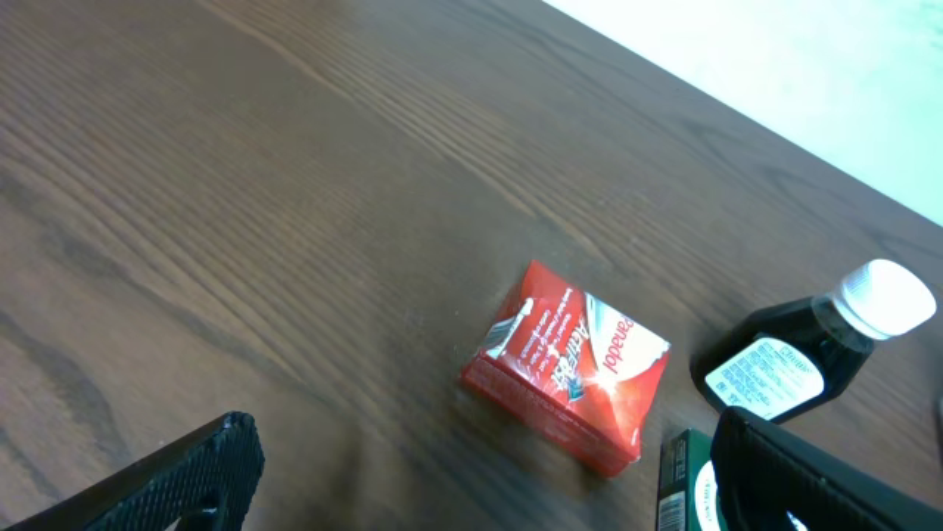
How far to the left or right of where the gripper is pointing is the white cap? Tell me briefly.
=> 169 mm right, roughly.
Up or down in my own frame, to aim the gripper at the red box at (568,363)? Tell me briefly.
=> It's down in the gripper's frame.
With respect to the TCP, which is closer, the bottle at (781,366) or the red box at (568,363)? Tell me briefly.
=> The red box, it's closer.
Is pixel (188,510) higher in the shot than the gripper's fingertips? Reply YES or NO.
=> NO.
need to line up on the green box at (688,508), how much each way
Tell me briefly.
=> Adjust 93 mm right and 110 mm down.
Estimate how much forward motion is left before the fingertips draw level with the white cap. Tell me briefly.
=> Approx. 99 mm.
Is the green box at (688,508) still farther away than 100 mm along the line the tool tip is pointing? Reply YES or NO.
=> NO
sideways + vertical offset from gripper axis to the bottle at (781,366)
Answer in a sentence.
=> It's 151 mm right and 73 mm down in the gripper's frame.
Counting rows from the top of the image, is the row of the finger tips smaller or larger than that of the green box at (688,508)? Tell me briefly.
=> The row number is smaller for the finger tips.
